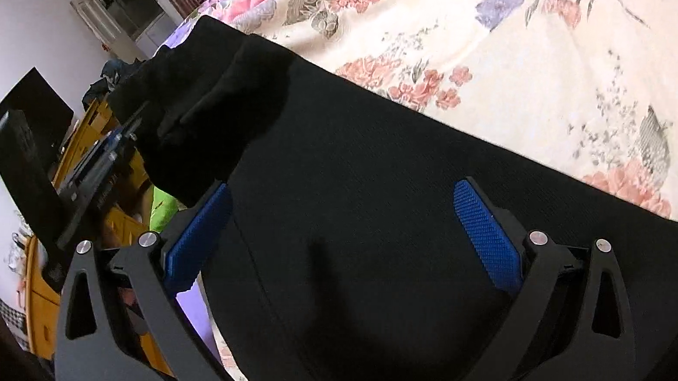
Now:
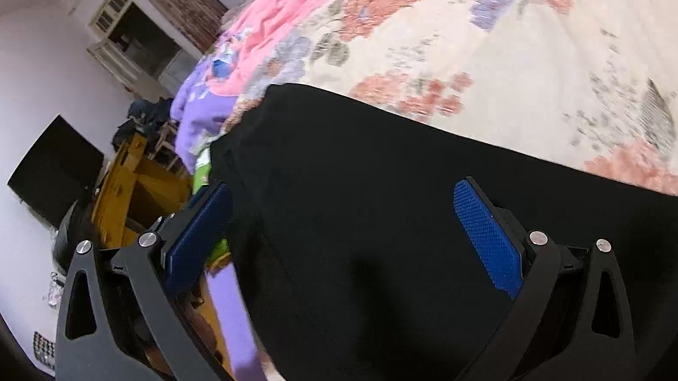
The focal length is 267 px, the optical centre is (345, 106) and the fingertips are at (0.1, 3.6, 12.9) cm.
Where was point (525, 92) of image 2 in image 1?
[528, 96]
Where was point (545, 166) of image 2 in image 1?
[546, 172]
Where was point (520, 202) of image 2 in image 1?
[518, 205]
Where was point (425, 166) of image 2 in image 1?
[417, 159]
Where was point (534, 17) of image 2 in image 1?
[541, 24]
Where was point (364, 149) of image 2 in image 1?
[349, 132]
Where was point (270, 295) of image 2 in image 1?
[232, 278]
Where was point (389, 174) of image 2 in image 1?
[375, 163]
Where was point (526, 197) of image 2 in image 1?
[525, 204]
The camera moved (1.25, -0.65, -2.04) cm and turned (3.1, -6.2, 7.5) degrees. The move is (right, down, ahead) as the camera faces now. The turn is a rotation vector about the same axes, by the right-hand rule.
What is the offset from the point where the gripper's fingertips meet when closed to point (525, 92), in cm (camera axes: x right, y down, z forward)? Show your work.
Same point in image 1: (528, 96)
Lens distortion: large, but it mostly cancels out here
Without the rotation = (528, 96) rotated by (-3.1, 6.2, -7.5) degrees = (571, 82)
Shift in x = 571 − 525 = 46 px
Pixels from centre = 571 − 345 = 226 px
Depth = (focal length × move right − pixels from centre × move ahead) / shift = (267 × 1.25 − 226 × (-2.04)) / 46 = (333.75 − (-461.04)) / 46 = 794.79 / 46 = 17.3 cm
Right of the camera ≈ 14.0 cm
Down from the camera ≈ -1.1 cm
Offset = (right, down, depth) − fingertips = (14.0, -1.1, 17.3) − (0.1, 3.6, 12.9) = (13.9, -4.7, 4.4) cm
If I closed now, would that point be between the fingertips? no
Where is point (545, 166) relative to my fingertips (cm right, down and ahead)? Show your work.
Same point in image 1: (546, 172)
Lens distortion: too large to triangulate
Depth by eye ≈ 11.6 cm
Right of the camera ≈ 11.3 cm
Down from the camera ≈ 3.4 cm
Offset = (right, down, depth) − fingertips = (11.3, 3.4, 11.6) − (0.1, 3.6, 12.9) = (11.2, -0.2, -1.3) cm
If I closed now, would that point be between the fingertips? no
